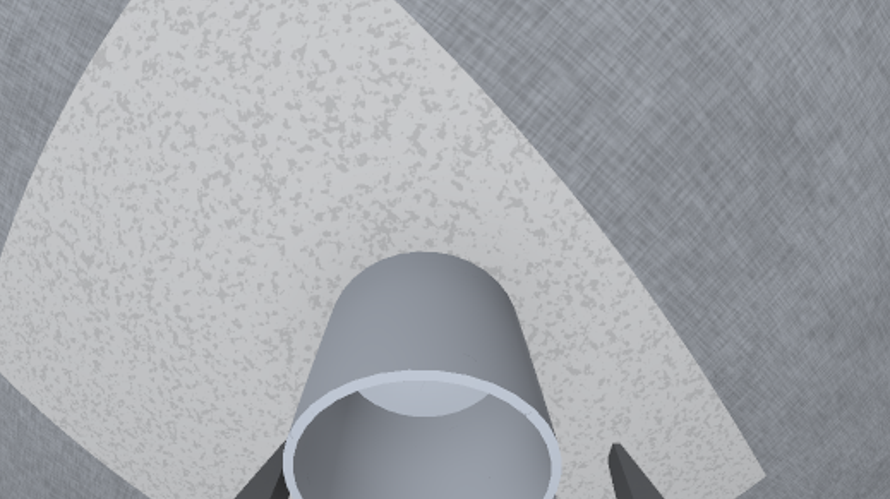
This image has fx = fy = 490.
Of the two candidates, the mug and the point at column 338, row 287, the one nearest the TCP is the mug.
